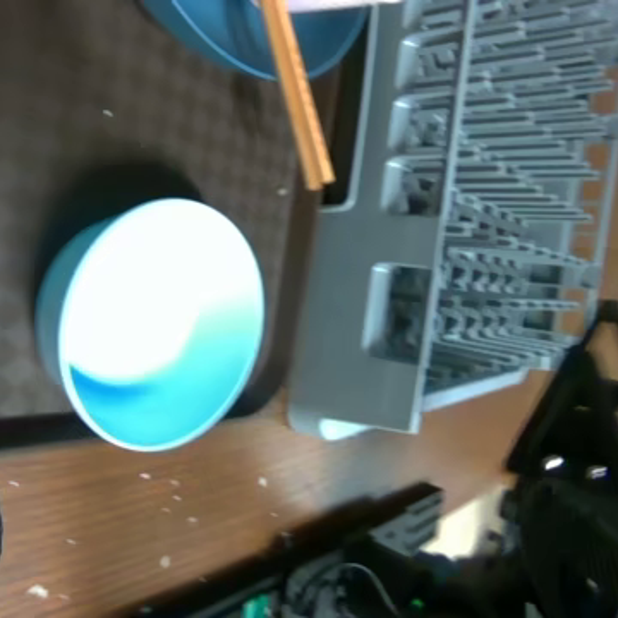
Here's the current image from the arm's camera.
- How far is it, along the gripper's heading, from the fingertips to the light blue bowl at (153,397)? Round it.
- 18 cm
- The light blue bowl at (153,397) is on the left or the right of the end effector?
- left
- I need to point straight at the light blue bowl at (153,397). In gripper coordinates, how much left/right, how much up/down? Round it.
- left by 6 cm, then down by 10 cm
